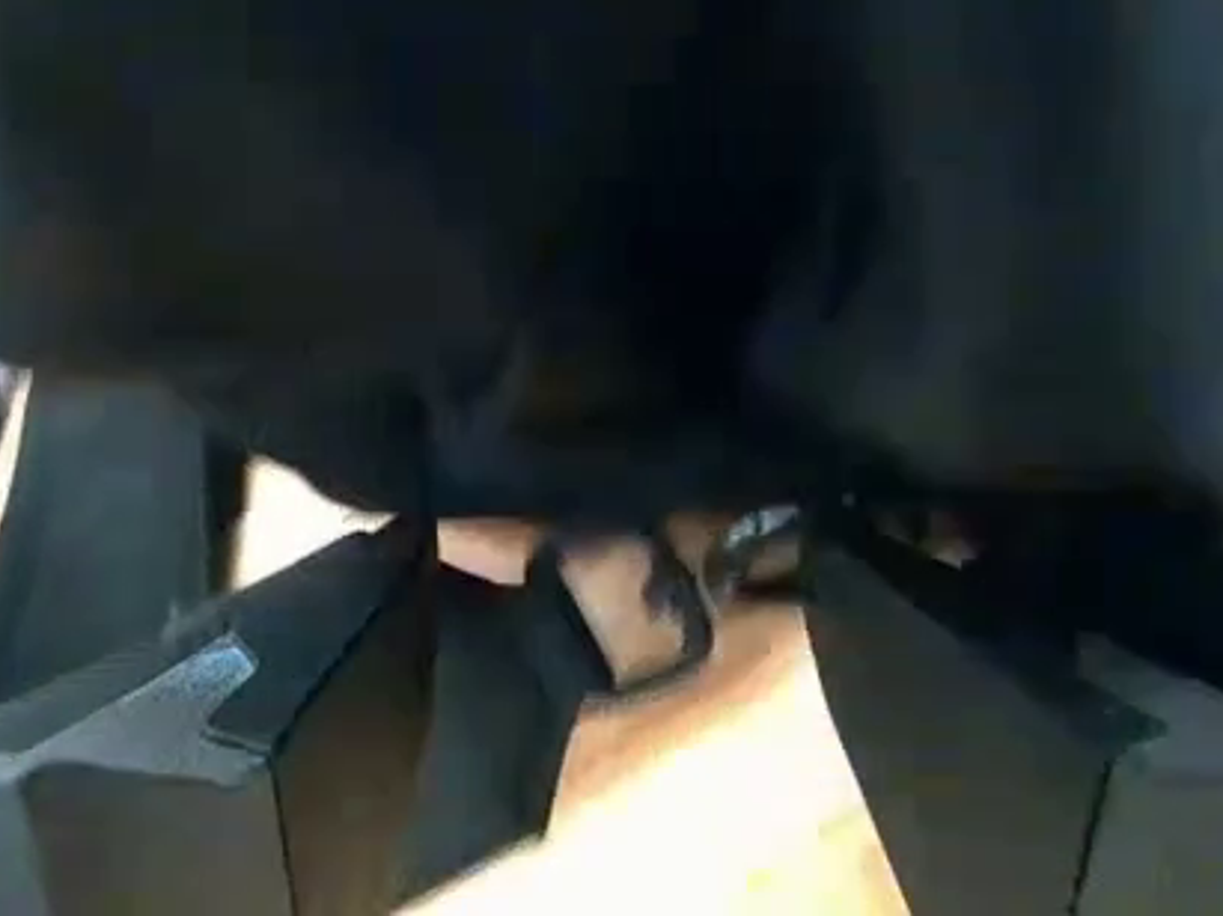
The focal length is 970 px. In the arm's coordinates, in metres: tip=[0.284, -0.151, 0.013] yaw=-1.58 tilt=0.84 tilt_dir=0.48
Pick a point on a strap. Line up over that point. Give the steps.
Strap: at (608, 605)
Where the gripper would land: (691, 583)
Gap right in the picture ≈ -0.012 m
Gap up in the picture ≈ -0.001 m
Picture right, in the arm's axes = (cos(yaw), sin(yaw)) = (cos(-1.58), sin(-1.58)) = (-0.009, -1.000)
Picture up, in the arm's axes = (-sin(yaw), cos(yaw)) = (1.000, -0.009)
Move = gap right · picture right + gap up · picture up = -0.012 · (-0.009, -1.000) + (-0.001) · (1.000, -0.009) = (-0.001, 0.012) m
Target = tip + move = (0.284, -0.151) + (-0.001, 0.012) = (0.283, -0.139) m
Distance to move = √((-0.001)² + 0.012²) = 0.012 m
Lined up to begin with (within 0.02 m)? 0.012 < 0.02, so yes
